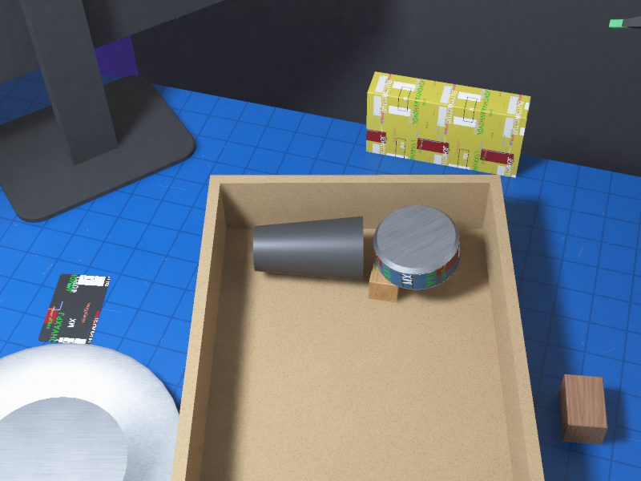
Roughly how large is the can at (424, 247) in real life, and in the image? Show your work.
Actual size: about 8.2 cm
Edges: (374, 247), (459, 247)
Size in the image = 459 - 374 = 85 px
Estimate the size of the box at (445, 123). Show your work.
Actual size: about 17.3 cm
Edges: (367, 110), (523, 137)
Size in the image = sqrt((523 - 367)^2 + (137 - 110)^2) = 158 px
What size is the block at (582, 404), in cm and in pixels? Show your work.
Actual size: about 6.0 cm
Edges: (581, 375), (585, 442)
Size in the image = sqrt((585 - 581)^2 + (442 - 375)^2) = 67 px
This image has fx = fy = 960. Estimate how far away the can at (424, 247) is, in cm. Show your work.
Depth = focal length * actual size / size in the image = 960 * 8.2 / 85 = 92.6 cm
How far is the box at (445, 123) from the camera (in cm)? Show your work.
Depth = focal length * actual size / size in the image = 960 * 17.3 / 158 = 105.1 cm
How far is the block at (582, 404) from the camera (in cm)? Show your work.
Depth = focal length * actual size / size in the image = 960 * 6.0 / 67 = 86.0 cm
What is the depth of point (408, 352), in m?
0.938
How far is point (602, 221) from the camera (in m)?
1.047
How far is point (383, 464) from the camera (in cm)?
86.0
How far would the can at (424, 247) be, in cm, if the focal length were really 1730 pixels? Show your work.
Depth = focal length * actual size / size in the image = 1730 * 8.2 / 85 = 166.9 cm
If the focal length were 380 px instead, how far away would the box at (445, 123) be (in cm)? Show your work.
Depth = focal length * actual size / size in the image = 380 * 17.3 / 158 = 41.6 cm
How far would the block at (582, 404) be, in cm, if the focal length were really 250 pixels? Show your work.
Depth = focal length * actual size / size in the image = 250 * 6.0 / 67 = 22.4 cm
